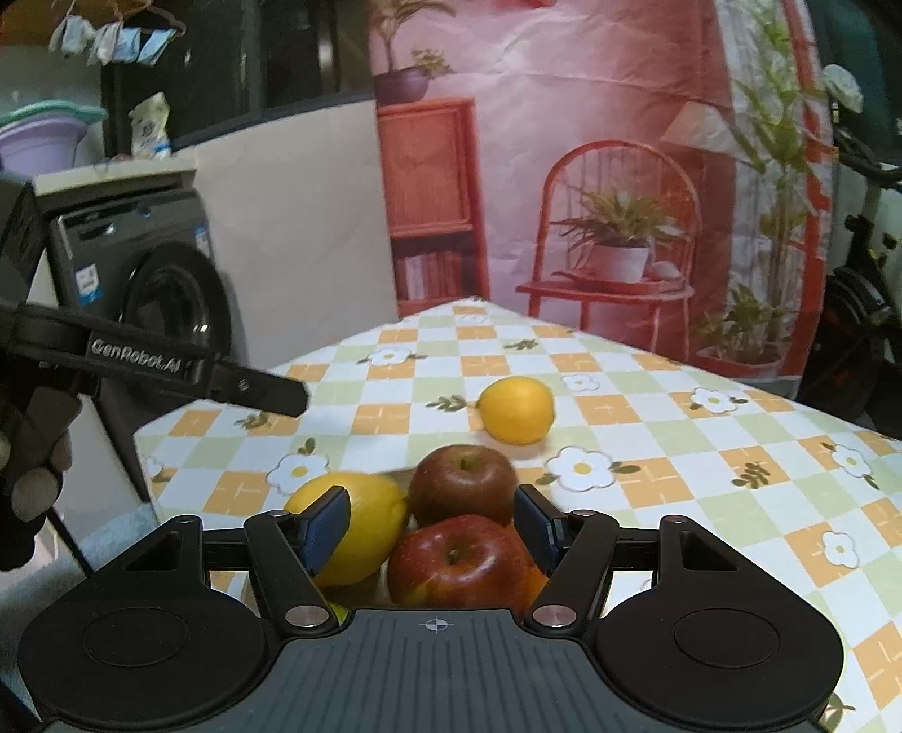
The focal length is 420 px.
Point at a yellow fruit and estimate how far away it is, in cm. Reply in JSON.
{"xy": [514, 408], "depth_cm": 32.8}
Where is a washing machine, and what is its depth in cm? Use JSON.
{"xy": [133, 260], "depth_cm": 80.6}
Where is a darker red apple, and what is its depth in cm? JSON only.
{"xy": [468, 561], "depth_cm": 17.2}
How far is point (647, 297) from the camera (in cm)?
89.7
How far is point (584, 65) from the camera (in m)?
0.652
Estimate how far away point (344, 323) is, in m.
1.292
